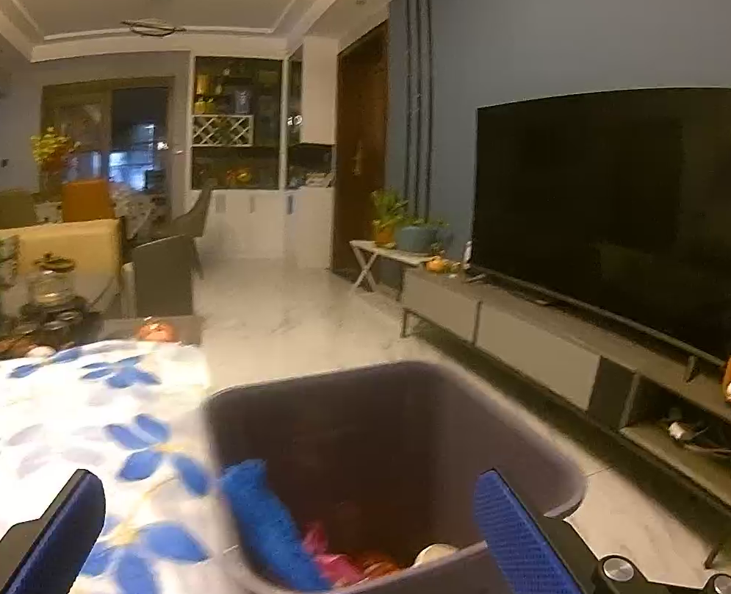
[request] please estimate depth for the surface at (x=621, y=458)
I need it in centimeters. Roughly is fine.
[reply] roughly 134 centimeters
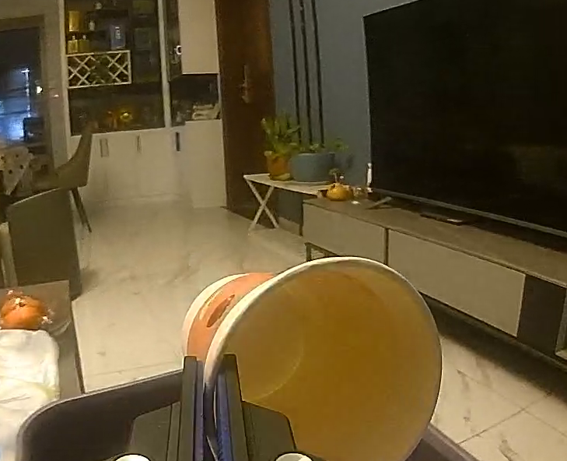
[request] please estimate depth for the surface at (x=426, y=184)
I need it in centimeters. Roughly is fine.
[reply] roughly 193 centimeters
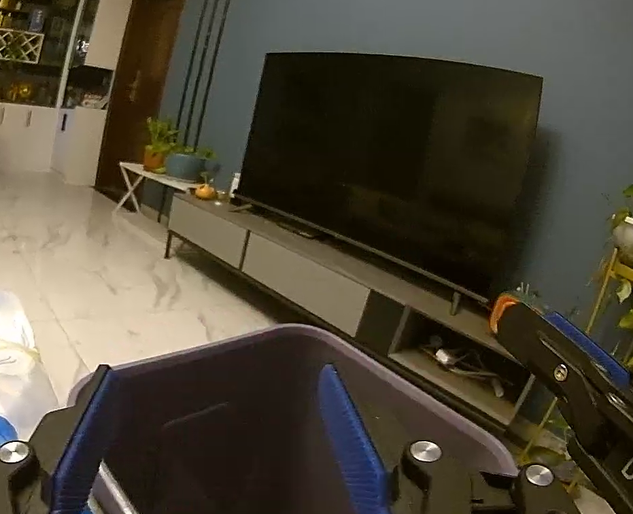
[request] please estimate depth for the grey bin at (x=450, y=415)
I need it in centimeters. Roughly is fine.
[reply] roughly 28 centimeters
